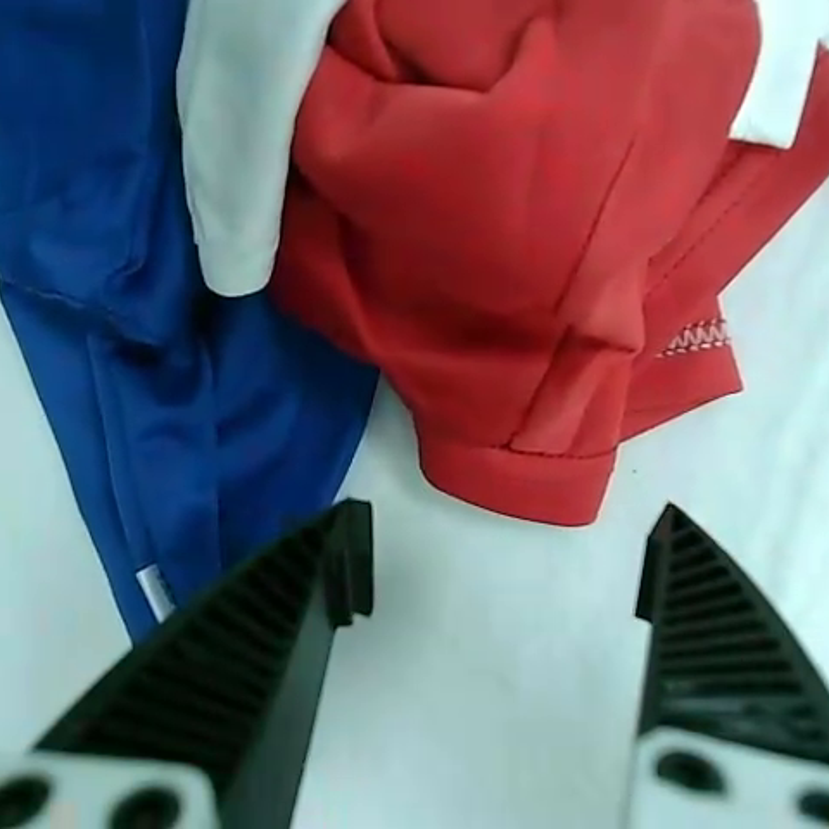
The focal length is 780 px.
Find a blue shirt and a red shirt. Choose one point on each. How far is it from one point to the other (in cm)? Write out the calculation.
Blue shirt: pixel (118, 294), depth: about 19.6 cm
Red shirt: pixel (531, 227), depth: about 12.7 cm
Offset in the image plane: about 9.3 cm
Depth offset = 19.6 - 12.7 = 6.9 cm
Distance = sqrt(offset in the image plane^2 + depth offset^2) = sqrt(9.3^2 + 6.9^2) = 11.6 cm
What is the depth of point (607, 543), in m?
0.193
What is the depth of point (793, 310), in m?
0.178
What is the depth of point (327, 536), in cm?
12.0
